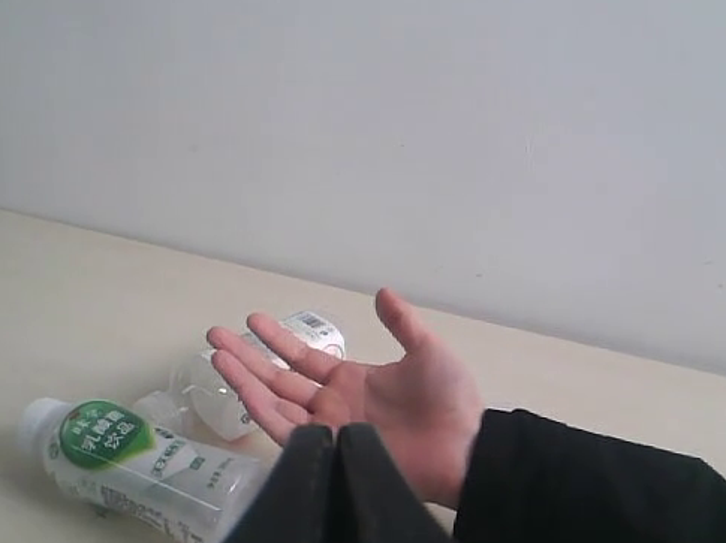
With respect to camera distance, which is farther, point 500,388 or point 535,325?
point 535,325

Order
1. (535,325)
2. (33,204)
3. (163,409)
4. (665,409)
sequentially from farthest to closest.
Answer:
(33,204)
(535,325)
(665,409)
(163,409)

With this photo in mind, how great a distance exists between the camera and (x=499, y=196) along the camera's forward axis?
70.0 cm

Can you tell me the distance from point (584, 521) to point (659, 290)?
441 mm

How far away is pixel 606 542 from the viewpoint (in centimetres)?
30.0

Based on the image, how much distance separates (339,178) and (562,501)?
18.97 inches

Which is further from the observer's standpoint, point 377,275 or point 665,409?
point 377,275

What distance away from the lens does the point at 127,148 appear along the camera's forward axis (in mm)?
803

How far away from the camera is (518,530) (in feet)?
1.04

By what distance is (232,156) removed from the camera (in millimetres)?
767

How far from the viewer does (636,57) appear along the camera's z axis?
0.61 metres

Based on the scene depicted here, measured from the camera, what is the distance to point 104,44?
0.75m

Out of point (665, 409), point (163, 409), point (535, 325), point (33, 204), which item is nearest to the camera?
point (163, 409)

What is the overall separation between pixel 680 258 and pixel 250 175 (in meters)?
0.42

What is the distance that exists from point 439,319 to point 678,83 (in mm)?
303

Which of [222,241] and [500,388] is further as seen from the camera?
[222,241]

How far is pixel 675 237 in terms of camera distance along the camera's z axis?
0.67 meters

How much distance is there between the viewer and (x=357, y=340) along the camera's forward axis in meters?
0.70

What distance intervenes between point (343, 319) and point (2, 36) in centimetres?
47.6

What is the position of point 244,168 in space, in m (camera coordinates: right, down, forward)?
(-0.124, -0.109, 0.770)

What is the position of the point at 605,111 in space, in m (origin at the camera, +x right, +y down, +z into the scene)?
(0.204, -0.135, 0.635)

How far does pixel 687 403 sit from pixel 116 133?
2.058 feet

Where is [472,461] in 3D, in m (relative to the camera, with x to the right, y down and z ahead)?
(0.049, 0.086, 0.335)
